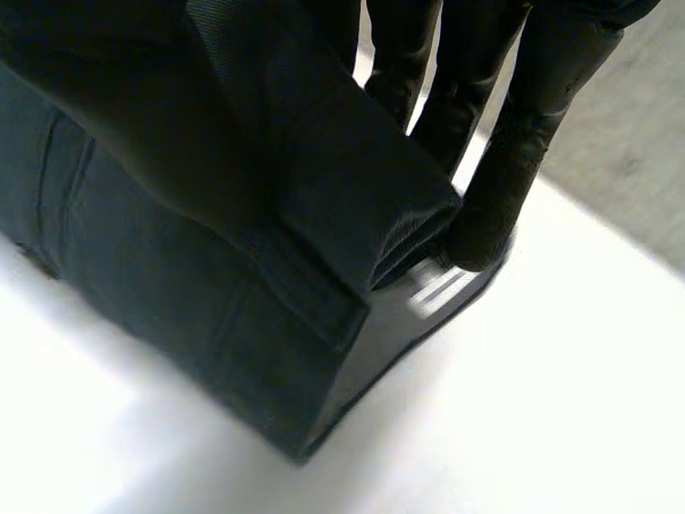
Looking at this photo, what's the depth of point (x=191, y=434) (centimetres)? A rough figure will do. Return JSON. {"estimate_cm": 18}
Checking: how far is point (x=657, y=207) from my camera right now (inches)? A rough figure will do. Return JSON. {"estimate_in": 22}
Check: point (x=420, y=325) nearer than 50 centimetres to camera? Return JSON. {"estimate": true}
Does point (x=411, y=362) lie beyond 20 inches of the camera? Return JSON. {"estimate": false}
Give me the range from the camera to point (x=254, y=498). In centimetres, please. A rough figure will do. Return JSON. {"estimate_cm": 17}
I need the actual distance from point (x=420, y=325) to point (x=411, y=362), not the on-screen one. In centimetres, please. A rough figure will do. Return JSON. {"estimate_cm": 3}
